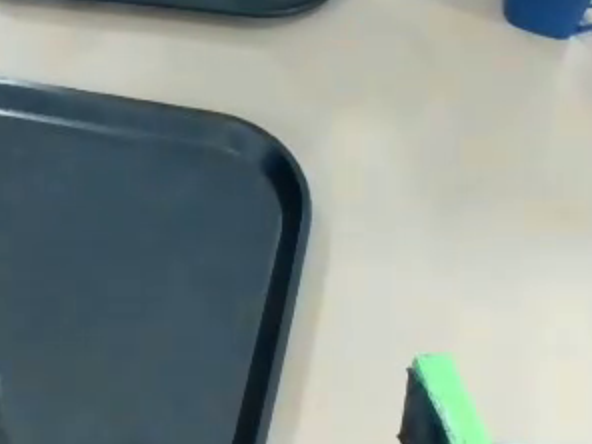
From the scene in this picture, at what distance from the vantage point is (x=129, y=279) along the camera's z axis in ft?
1.13

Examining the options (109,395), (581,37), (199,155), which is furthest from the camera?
(581,37)

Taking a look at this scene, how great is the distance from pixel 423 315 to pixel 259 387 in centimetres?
9.0

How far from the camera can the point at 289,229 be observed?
361 mm

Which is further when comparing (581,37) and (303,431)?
(581,37)

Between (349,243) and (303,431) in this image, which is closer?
(303,431)

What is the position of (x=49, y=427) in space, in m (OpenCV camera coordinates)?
(-0.109, 0.094, 0.304)

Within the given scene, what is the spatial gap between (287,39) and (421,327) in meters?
0.20

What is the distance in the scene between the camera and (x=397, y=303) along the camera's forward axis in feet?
1.16

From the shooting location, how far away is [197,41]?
1.418 feet

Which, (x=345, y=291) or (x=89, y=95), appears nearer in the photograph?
(x=345, y=291)

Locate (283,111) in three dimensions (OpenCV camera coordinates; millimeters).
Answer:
(-7, -63, 409)

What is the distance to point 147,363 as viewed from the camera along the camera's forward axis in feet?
1.07

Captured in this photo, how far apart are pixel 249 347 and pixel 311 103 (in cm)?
15.3

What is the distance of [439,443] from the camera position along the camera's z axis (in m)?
0.12

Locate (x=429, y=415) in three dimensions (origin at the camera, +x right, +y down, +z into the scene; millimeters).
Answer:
(24, 35, 127)

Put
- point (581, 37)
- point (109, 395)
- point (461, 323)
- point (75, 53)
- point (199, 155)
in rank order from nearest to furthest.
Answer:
point (109, 395)
point (461, 323)
point (199, 155)
point (75, 53)
point (581, 37)

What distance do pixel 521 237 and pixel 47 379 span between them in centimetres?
25.2

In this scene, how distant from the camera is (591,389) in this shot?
1.109 ft

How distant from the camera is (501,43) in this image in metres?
0.45

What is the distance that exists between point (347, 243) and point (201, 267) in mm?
75

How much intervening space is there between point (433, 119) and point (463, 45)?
0.226ft

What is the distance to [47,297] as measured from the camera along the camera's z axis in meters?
0.34
